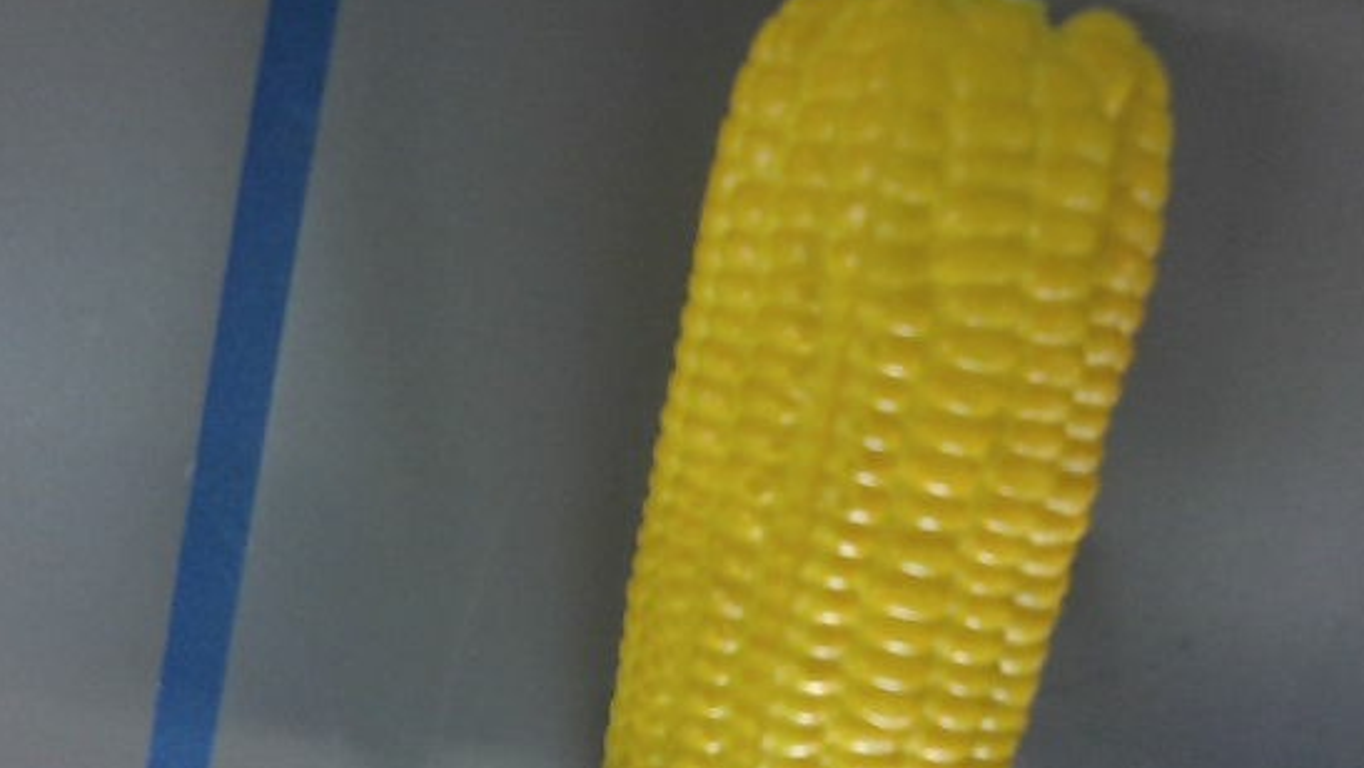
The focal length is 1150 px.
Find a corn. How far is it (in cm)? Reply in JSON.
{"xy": [926, 265], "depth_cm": 11.4}
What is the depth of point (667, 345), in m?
0.16
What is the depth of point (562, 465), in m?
0.17
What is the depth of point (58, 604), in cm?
17.5
